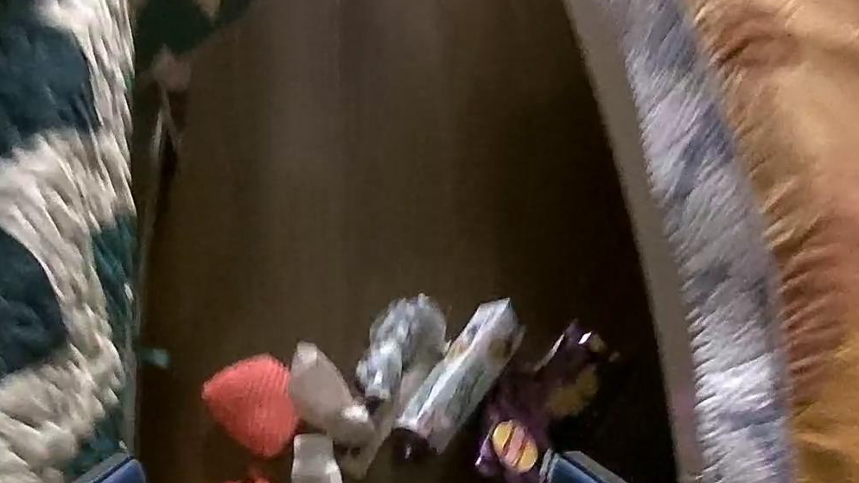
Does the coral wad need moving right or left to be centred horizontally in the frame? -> right
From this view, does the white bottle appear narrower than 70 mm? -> yes
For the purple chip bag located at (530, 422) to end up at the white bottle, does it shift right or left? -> left
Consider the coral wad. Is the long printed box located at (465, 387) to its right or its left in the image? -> right
